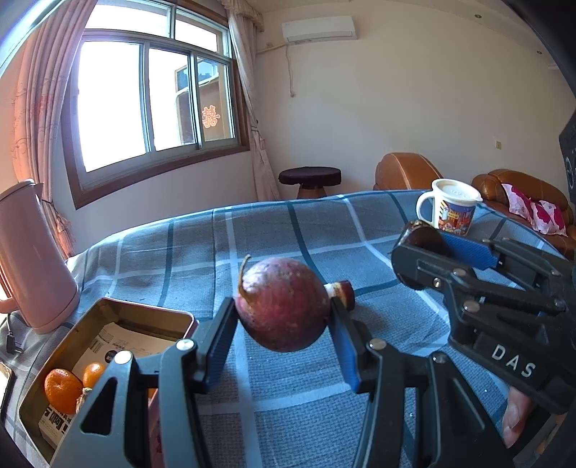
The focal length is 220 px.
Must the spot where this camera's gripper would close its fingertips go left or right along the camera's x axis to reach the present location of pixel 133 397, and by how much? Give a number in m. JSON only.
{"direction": "left", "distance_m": 0.050}

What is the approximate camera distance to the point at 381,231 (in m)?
0.35

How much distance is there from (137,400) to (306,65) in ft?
8.93

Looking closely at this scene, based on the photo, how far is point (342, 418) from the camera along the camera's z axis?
11.8cm

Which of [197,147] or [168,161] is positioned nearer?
[168,161]

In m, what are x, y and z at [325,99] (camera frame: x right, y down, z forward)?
(0.482, -1.593, 1.962)

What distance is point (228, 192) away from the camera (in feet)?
6.36

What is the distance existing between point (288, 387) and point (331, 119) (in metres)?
2.48

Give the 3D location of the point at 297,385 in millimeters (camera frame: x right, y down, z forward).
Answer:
(13, 111, 150)

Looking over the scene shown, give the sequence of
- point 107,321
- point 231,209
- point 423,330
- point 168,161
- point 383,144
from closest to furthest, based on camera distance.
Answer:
point 423,330 → point 107,321 → point 231,209 → point 168,161 → point 383,144

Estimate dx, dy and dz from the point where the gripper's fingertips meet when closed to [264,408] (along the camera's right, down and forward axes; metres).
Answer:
(-0.013, 0.087, 0.001)

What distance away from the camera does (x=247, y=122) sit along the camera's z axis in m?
2.05

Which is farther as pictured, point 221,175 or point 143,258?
point 221,175

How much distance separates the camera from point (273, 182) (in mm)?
2388

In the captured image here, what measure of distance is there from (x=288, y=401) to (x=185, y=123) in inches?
73.31

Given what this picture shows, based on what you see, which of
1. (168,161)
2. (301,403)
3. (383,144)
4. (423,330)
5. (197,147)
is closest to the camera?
(301,403)

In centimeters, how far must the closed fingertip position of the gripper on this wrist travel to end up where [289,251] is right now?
19.8

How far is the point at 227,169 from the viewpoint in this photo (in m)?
1.88

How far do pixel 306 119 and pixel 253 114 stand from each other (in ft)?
1.91

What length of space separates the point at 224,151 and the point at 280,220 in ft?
5.66

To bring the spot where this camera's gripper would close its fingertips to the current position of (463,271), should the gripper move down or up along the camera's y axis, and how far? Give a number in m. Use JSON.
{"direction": "up", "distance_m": 0.023}

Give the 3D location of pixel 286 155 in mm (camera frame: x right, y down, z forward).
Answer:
(61, -1043, 2375)

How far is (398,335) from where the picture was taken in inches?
7.00

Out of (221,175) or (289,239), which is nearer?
(289,239)

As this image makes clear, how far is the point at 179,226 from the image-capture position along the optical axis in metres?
0.34

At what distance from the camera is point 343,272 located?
0.28 metres

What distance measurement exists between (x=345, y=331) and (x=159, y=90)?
1760 millimetres
